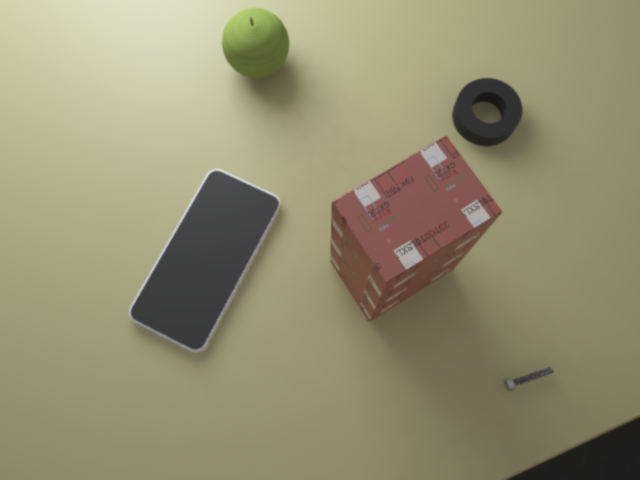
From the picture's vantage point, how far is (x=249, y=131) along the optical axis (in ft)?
1.968

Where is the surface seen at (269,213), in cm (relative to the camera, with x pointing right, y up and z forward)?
(-4.6, 2.4, 56.8)

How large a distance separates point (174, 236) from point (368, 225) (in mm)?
229

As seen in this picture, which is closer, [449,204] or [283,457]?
[449,204]

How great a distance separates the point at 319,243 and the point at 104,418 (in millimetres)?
237

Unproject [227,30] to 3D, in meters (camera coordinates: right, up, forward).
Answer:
(-0.085, 0.192, 0.573)

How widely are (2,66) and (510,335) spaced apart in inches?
21.69

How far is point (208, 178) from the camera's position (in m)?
0.578

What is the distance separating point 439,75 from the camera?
61.4cm

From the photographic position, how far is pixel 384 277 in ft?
1.285

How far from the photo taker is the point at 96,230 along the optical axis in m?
0.574

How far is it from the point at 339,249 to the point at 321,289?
0.284 feet

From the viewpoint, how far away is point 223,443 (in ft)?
1.712

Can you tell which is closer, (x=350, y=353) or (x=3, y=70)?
(x=350, y=353)

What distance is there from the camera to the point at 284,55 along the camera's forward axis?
0.585 m

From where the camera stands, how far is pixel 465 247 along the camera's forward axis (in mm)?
461

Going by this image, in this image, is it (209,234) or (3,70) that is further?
(3,70)
